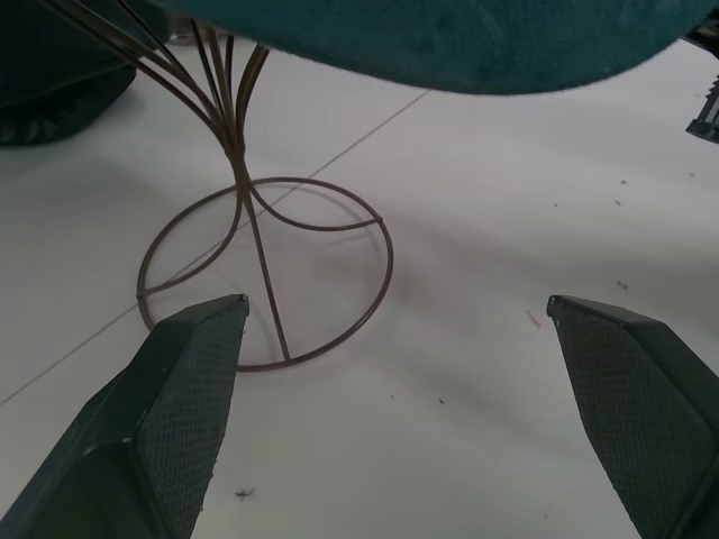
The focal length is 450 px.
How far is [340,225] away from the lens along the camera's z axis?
298 millimetres

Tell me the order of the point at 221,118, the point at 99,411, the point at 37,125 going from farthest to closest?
the point at 37,125 > the point at 221,118 > the point at 99,411

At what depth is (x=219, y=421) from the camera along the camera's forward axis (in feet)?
0.269

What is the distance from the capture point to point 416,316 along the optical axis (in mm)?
249

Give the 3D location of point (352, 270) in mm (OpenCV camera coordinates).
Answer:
(-5, -1, 271)

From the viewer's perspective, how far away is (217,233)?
0.292 meters

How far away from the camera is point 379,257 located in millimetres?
279

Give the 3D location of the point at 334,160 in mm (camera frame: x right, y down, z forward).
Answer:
(-20, -87, 345)

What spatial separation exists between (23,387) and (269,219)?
16.4cm

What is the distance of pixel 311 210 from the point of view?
306mm

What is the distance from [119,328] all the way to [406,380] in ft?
0.523

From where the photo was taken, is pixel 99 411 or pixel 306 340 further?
pixel 306 340

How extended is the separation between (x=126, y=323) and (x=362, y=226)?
153 millimetres

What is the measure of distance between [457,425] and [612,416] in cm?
13.1

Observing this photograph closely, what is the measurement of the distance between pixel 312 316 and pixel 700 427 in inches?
7.98

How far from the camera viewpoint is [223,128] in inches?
8.47

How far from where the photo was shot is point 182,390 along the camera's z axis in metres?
0.068

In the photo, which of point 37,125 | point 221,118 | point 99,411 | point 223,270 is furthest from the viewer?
point 37,125

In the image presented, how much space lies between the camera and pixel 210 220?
0.299m

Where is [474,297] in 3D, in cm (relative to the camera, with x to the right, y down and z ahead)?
(6.7, 1.4, 25.8)

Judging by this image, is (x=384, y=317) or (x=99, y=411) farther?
(x=384, y=317)

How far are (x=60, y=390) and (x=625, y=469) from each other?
0.247m

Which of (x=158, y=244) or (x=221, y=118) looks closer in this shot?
(x=221, y=118)
